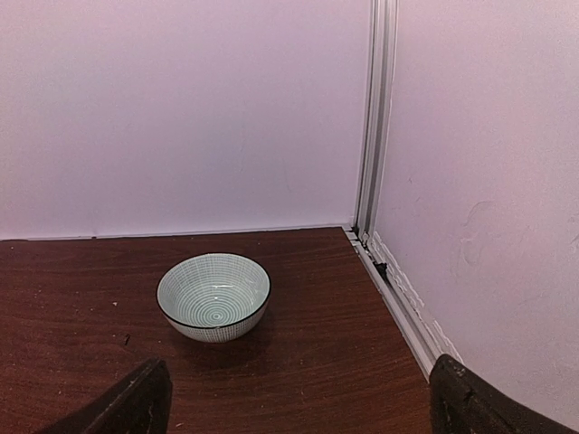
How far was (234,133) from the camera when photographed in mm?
449

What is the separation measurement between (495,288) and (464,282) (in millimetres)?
49

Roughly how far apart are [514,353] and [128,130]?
1.850ft

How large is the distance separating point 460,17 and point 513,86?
11.1 centimetres

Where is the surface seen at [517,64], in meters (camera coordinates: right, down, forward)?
(0.195, -0.131, 0.195)

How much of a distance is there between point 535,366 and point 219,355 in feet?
0.963

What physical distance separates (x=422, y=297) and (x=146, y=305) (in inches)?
13.96

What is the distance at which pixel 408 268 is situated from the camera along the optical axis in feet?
1.379

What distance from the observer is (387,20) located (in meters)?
0.384

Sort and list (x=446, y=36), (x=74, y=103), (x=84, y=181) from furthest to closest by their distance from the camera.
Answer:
(x=84, y=181) → (x=74, y=103) → (x=446, y=36)

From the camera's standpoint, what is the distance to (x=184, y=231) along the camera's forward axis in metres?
0.507

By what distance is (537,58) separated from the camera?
0.171 metres

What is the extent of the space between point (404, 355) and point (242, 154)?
0.359 meters

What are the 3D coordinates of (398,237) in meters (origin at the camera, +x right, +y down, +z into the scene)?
(0.158, 0.034, 0.446)

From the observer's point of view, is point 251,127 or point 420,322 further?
point 251,127

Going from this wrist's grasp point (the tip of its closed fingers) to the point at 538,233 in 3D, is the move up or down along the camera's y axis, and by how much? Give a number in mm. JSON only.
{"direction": "up", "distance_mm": 39}

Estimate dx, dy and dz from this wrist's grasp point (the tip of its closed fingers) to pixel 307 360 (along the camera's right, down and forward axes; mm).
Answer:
(11, 85, 181)

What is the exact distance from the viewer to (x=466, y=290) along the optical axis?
0.952 feet

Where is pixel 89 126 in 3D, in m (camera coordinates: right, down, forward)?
(-0.326, -0.141, 0.399)

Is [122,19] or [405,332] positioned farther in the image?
[122,19]

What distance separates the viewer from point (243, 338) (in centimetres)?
29.6

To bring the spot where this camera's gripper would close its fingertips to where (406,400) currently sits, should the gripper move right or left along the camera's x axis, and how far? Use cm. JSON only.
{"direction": "right", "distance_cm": 9.9}

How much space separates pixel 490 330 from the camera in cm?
24.6

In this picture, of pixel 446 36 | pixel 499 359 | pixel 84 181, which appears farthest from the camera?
pixel 84 181

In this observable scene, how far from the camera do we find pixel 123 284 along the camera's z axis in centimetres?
35.5

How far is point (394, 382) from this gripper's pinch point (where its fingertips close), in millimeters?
206

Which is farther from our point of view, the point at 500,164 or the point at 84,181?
the point at 84,181
